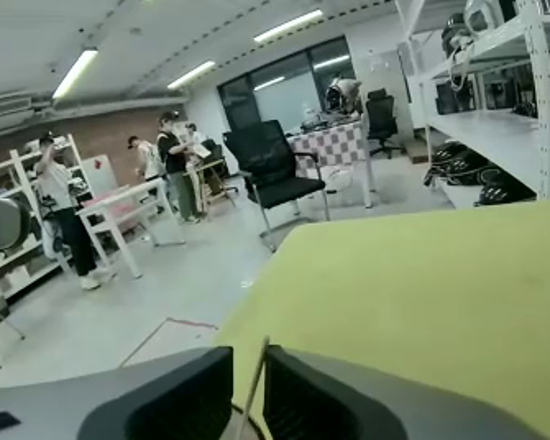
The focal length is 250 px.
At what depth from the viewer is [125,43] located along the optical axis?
108.23 inches

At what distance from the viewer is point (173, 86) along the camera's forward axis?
444.6cm

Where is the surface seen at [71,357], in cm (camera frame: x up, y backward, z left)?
(-91.6, -119.4, 133.0)

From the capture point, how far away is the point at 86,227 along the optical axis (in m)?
2.048

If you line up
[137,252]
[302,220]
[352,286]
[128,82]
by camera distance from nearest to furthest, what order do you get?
[352,286] → [302,220] → [137,252] → [128,82]

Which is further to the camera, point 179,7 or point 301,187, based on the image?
point 179,7

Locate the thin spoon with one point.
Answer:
(243, 419)

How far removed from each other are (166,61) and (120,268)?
3875mm

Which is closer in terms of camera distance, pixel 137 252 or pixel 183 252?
pixel 183 252

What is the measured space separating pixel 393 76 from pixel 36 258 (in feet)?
22.062

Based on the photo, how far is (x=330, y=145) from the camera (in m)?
2.087

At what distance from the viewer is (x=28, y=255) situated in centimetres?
251.4

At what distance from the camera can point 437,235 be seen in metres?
0.352

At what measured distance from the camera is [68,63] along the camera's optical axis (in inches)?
95.97

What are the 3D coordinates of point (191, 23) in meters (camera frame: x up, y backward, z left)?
(2.949, -3.012, 1.181)

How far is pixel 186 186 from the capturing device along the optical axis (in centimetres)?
327.5

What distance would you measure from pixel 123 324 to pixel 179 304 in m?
0.436

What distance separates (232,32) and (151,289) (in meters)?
4.122
